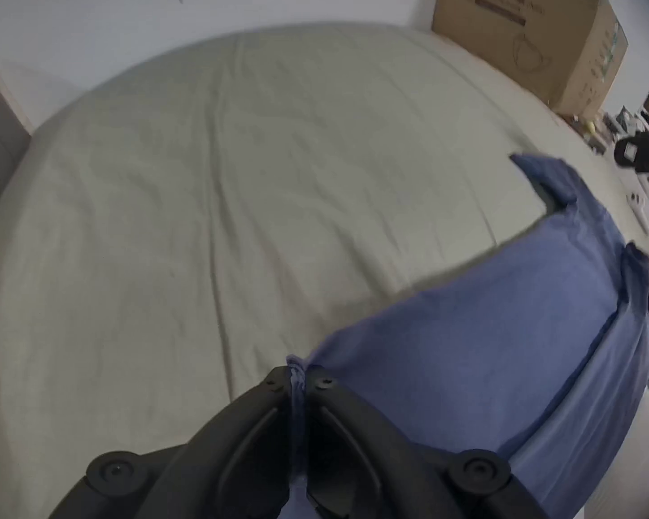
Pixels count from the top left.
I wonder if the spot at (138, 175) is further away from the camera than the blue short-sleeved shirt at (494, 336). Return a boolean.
true
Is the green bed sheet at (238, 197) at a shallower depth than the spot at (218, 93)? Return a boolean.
true
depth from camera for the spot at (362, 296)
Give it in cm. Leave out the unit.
18.8
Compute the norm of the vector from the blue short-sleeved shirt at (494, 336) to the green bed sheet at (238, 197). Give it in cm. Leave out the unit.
25.5
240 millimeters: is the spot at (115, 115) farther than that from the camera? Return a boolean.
true
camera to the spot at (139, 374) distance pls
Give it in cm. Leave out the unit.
14.6
